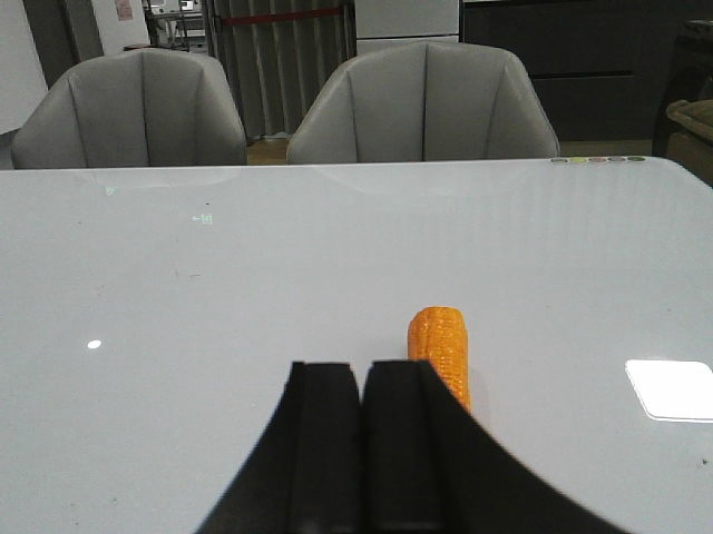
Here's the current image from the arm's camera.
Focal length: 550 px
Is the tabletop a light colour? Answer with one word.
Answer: Yes
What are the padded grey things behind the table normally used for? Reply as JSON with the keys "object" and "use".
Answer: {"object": "chair", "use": "sitting on"}
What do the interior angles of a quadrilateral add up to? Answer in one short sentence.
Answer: They add up to 360 degrees.
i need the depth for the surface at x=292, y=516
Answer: Approximately 0.071 m
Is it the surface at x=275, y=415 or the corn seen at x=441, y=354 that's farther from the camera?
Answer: The corn seen at x=441, y=354
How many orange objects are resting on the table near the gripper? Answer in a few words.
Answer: Just one.
